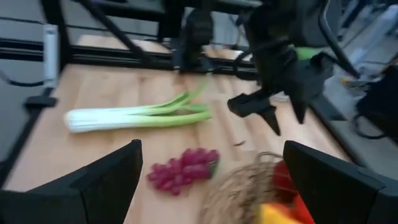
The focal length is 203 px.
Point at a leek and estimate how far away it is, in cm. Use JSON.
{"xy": [137, 115], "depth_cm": 43.3}
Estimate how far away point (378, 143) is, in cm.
191.2
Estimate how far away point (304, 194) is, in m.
0.091
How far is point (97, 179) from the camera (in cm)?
6.5
